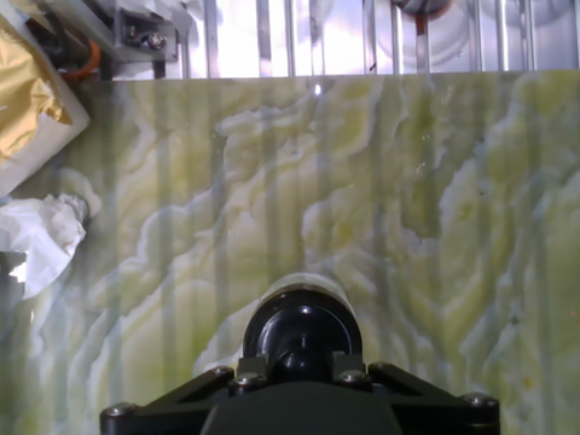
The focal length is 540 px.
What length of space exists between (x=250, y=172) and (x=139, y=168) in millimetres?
83

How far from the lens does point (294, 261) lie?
1.343 feet

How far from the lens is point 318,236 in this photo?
1.343ft

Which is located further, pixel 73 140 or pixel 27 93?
pixel 73 140

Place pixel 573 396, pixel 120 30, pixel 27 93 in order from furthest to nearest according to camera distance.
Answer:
1. pixel 573 396
2. pixel 120 30
3. pixel 27 93

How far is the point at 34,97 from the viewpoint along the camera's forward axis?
351mm

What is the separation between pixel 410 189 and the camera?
0.409 metres

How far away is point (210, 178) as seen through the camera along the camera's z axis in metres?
0.411

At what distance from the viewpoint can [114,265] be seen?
41.1 centimetres

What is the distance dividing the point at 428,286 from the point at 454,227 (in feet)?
0.161

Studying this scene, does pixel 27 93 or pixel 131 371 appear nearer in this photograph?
pixel 27 93

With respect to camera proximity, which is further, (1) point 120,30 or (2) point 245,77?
(2) point 245,77

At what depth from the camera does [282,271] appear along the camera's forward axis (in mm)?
410

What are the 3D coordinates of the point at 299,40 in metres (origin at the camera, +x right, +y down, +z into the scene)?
(0.007, -0.134, 0.413)

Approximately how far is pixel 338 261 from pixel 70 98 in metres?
0.219

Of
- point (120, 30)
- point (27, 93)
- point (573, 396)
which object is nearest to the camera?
point (27, 93)

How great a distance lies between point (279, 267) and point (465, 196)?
0.150 m

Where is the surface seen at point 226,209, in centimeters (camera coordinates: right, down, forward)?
(-4.7, -0.6, 41.1)

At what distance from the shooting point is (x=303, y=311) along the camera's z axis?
0.921 ft

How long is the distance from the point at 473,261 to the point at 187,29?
27.6 centimetres

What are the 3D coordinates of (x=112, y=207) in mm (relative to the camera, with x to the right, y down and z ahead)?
(-131, -8, 411)

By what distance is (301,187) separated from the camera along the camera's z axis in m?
0.410

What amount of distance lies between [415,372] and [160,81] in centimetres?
28.8
